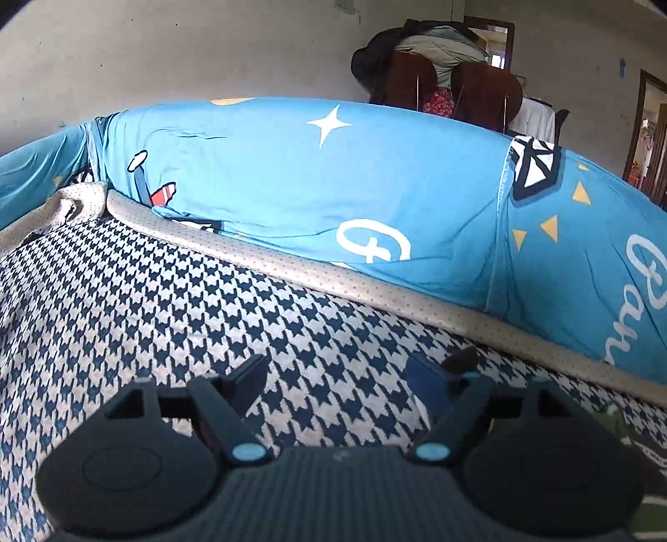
(1) Please compute the straight-line distance between the surface at x=99, y=234 and the surface at x=551, y=181. Use cm. Round it.
Solution: 56 cm
(2) I want to know how far the surface at x=133, y=234 is from the surface at x=232, y=518. Use cm. Round it.
Solution: 43 cm
(3) Depth difference? the surface at x=249, y=177 vs. the surface at x=129, y=292. Use cm. Round it.
Solution: 6 cm
(4) depth of the surface at x=99, y=234
Use cm. Round it.
Solution: 35 cm
(5) I'd like to know how much farther the surface at x=551, y=181 is than the surface at x=232, y=518 from where the camera is. Use cm. Round it.
Solution: 18 cm
